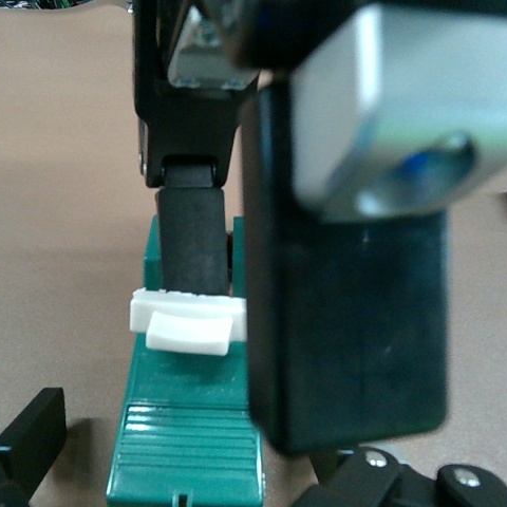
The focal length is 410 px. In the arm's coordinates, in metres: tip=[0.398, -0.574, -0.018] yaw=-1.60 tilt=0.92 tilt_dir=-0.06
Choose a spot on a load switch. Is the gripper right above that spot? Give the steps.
Load switch: at (187, 423)
Going straight down, the gripper lands at: (185, 412)
Offset right in the image: about 0.002 m
Offset up in the image: about -0.023 m
Image right, in the arm's axes = (cos(yaw), sin(yaw)) = (cos(-1.60), sin(-1.60)) = (-0.029, -1.000)
Image up, in the arm's axes = (-sin(yaw), cos(yaw)) = (1.000, -0.029)
Move = offset right * image right + offset up * image up = 0.002 * (-0.029, -1.000) + (-0.023) * (1.000, -0.029) = (-0.023, -0.001) m
New position = tip + move = (0.398, -0.574) + (-0.023, -0.001) = (0.375, -0.575) m
Length of the move = sqrt((-0.023)^2 + (-0.001)^2) = 0.023 m
Lined up (within 0.02 m)? 0.023 >= 0.02, so no
